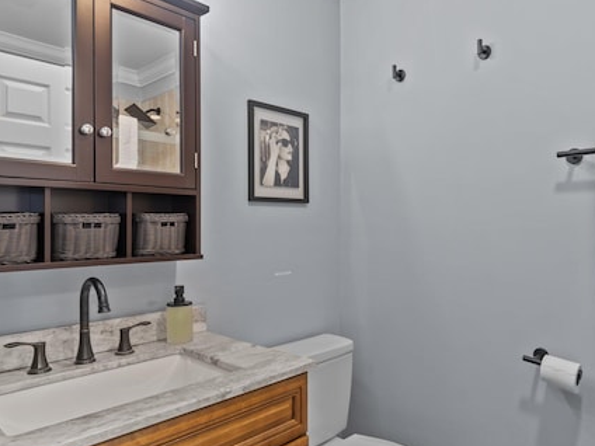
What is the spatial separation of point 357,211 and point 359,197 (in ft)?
0.23

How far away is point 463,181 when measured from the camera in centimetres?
173

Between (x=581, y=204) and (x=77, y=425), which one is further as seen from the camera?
(x=581, y=204)

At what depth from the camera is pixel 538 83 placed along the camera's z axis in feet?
4.97

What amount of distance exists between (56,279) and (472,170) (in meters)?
1.46

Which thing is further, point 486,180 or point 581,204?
point 486,180

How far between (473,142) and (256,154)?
2.88 ft

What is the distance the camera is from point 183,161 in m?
1.49

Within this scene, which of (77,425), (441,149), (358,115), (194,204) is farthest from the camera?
(358,115)

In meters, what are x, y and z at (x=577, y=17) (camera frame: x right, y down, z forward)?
(0.95, -0.70, 1.42)

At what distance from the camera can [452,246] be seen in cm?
177

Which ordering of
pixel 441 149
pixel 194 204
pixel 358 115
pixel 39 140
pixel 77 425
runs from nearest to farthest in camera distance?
pixel 77 425
pixel 39 140
pixel 194 204
pixel 441 149
pixel 358 115

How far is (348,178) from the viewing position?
2180mm

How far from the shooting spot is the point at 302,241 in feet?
6.78

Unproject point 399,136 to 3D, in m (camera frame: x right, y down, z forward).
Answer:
(0.46, -0.38, 1.96)

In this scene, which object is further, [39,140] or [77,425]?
[39,140]

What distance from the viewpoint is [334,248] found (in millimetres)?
2211

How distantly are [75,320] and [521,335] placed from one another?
1.49 m

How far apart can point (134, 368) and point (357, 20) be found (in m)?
1.77

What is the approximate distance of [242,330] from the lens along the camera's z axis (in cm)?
183

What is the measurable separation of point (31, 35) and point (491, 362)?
1785 millimetres

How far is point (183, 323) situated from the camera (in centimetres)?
153

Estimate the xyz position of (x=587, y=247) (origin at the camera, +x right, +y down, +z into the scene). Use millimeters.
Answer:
(969, 82, 1393)
